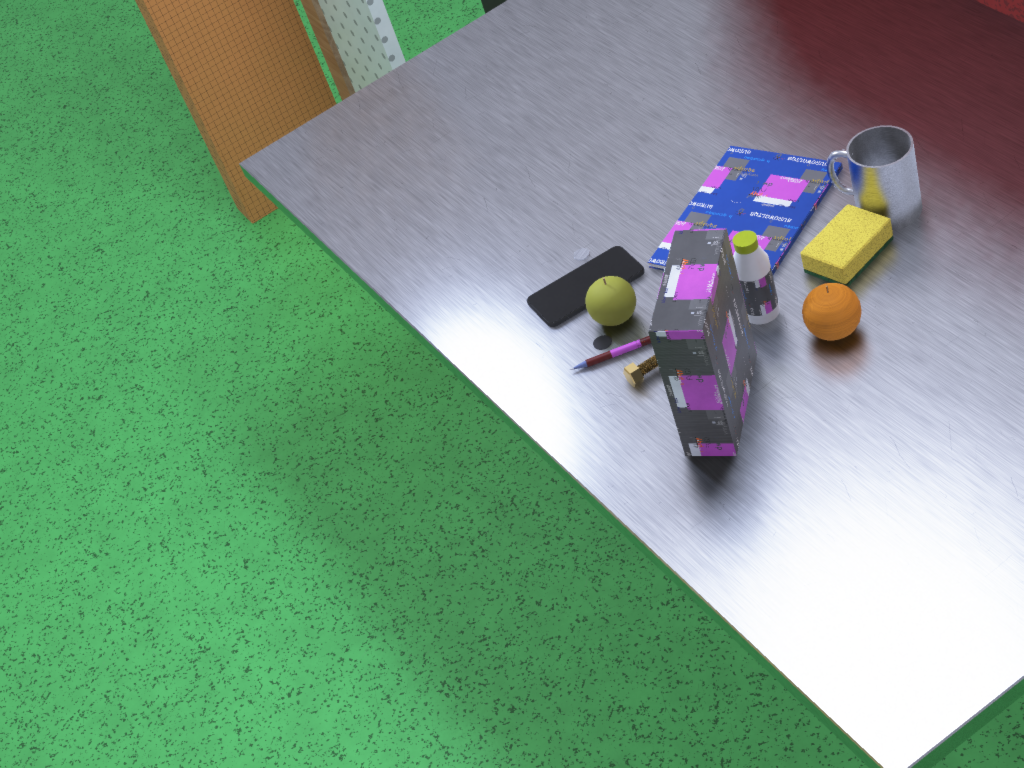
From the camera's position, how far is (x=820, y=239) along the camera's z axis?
222.8 centimetres

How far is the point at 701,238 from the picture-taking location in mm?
2022

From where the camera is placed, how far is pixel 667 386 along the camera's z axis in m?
2.00

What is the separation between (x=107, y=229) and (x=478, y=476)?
134.7 cm

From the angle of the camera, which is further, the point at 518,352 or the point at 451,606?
the point at 451,606

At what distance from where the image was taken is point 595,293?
224.0 centimetres

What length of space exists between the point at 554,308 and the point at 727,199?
288 millimetres

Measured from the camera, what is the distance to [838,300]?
2103 mm

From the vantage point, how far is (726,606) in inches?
75.11

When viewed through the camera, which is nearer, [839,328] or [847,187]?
[839,328]

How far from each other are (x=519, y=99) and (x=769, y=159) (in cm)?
46.3

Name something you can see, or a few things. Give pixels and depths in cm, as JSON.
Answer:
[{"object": "mug", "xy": [882, 174], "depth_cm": 219.2}, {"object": "sponge", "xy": [847, 245], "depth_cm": 220.7}]

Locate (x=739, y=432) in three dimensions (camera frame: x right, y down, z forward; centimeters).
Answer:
(27.1, 5.8, 207.1)

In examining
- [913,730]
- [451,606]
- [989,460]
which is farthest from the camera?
[451,606]

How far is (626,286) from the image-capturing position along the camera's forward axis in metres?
2.24

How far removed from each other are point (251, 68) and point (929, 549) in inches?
87.83

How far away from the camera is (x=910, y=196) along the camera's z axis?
7.311 feet

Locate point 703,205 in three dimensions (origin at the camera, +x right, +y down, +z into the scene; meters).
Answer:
(0.262, -0.244, 2.379)
